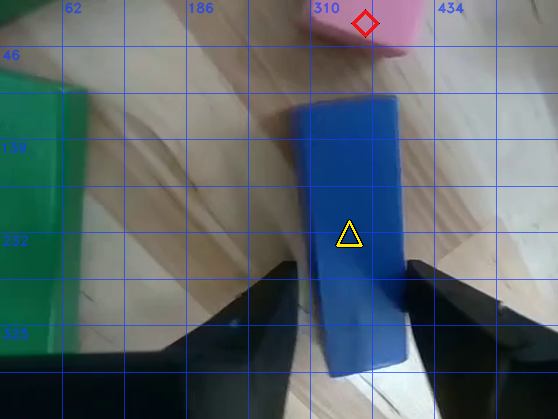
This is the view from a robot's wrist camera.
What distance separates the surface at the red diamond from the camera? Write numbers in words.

nine centimetres

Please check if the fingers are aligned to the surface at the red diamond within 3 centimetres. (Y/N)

N

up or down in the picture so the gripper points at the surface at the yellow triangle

up

